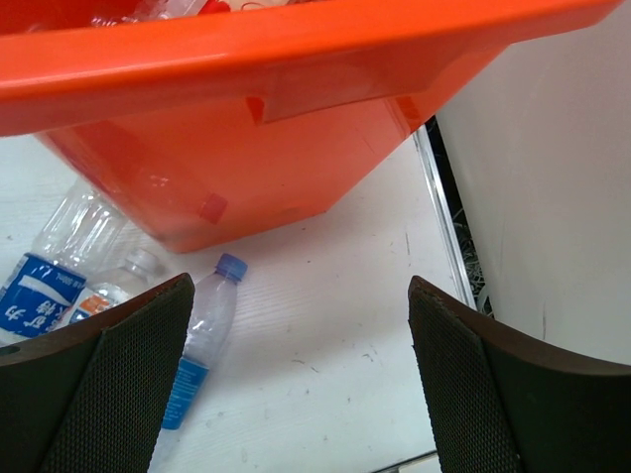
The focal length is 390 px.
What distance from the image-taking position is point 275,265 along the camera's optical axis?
18.87 inches

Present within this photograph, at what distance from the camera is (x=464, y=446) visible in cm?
9.1

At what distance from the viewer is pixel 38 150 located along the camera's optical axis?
1.473 feet

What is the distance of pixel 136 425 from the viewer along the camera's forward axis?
103 mm

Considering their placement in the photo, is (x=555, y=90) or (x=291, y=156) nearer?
(x=291, y=156)

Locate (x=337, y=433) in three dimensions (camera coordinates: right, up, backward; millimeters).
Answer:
(26, -231, -449)

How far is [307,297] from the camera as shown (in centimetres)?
47.9

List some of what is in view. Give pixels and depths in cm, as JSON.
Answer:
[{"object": "blue-capped bottle", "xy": [201, 345], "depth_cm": 39.2}]

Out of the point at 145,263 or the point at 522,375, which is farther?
the point at 145,263

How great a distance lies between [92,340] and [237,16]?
0.094 meters

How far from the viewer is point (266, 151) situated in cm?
22.2

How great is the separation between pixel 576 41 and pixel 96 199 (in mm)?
543

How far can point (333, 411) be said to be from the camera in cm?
45.4

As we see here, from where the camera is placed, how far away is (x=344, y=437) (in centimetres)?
45.0

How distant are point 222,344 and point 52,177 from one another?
0.908ft

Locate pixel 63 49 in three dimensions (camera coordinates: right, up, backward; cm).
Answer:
(-6.4, 4.8, -9.8)

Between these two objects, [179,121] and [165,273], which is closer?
[179,121]

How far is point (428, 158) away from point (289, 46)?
21.36 inches
